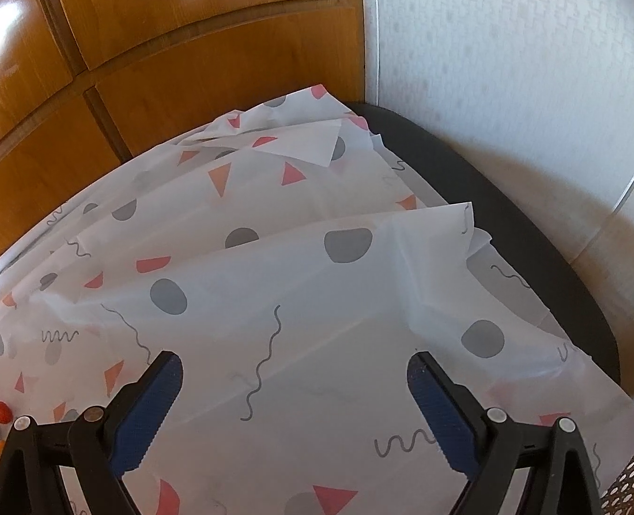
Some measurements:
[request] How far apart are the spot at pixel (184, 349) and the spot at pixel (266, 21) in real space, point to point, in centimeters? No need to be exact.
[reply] 39
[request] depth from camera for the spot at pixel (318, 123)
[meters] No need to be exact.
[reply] 0.29
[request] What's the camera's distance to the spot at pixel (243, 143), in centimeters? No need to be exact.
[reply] 29
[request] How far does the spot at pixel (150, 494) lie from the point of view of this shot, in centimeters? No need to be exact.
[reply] 13
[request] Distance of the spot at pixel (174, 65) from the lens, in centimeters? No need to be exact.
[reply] 26
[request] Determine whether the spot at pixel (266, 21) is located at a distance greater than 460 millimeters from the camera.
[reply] no
